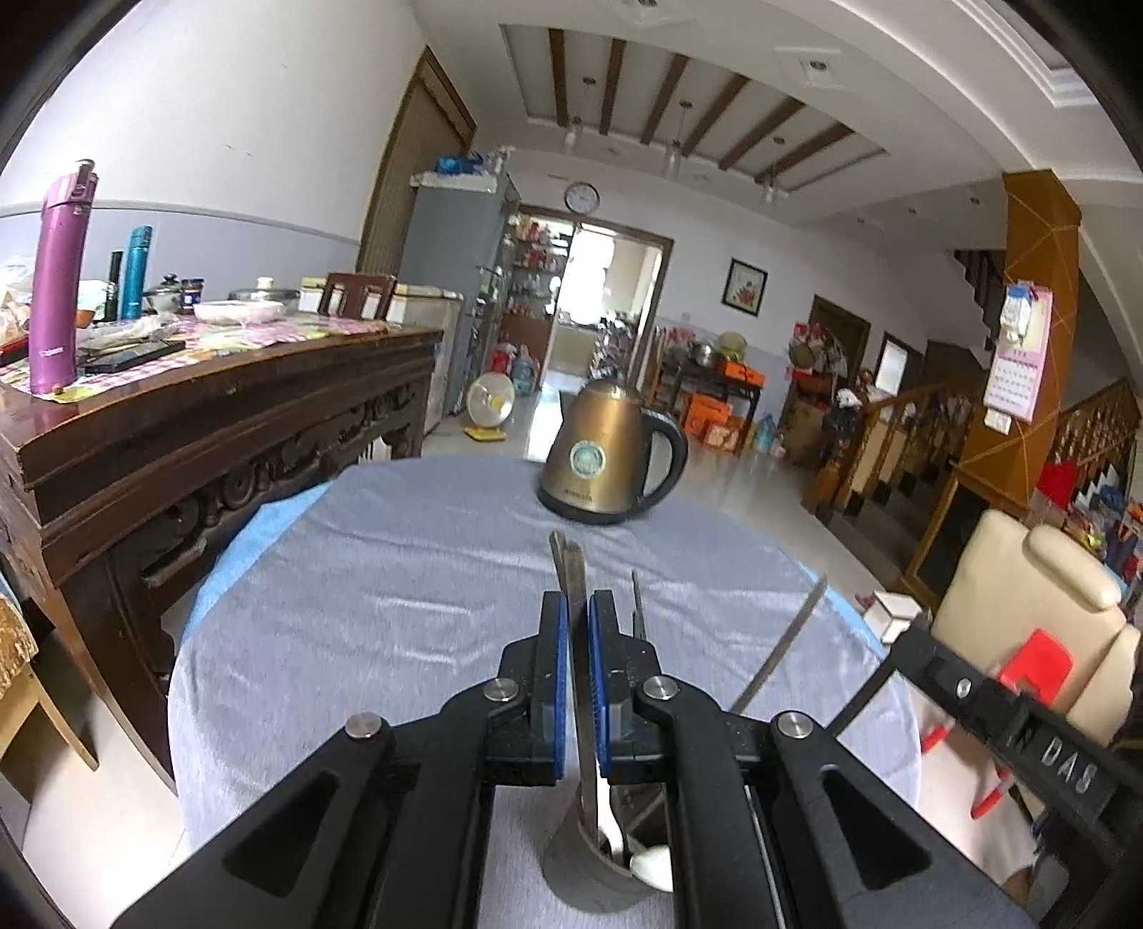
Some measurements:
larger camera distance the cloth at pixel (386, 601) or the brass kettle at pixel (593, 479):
the brass kettle
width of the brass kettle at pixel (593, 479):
19.8 centimetres
